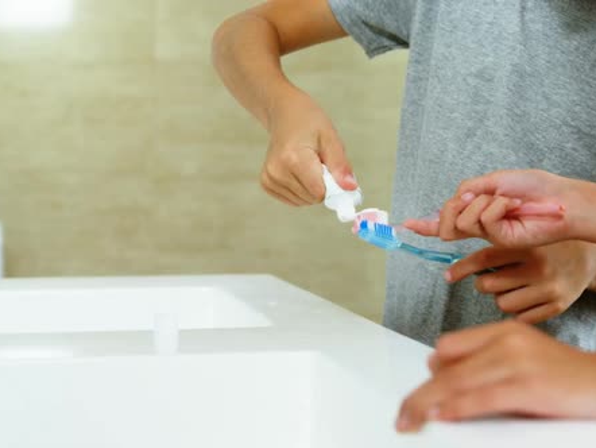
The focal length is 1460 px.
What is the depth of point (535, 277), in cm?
113.9
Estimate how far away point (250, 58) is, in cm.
134.9
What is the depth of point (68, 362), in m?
0.95
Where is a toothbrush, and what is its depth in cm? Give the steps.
Location: (394, 243)
Opposite edges: (359, 228), (457, 261)
Apparent size = sqrt((457 - 359)**2 + (261 - 228)**2) = 103 px
Actual size ~ 8.0 cm
Distance = focal length * actual size / apparent size = 1460 * 8.0 / 103 = 113.4 cm
